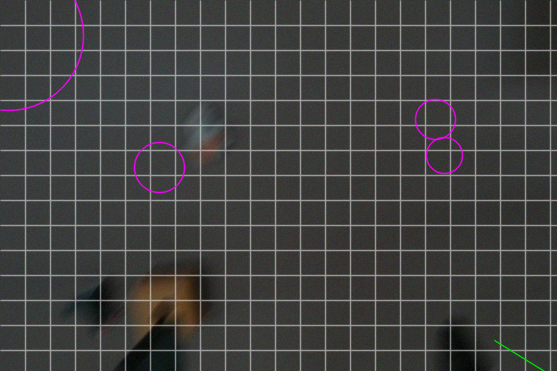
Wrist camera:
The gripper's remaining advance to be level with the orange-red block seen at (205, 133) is 40.8 cm.
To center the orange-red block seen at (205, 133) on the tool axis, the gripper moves 16.0 cm to the left and 8.8 cm up.
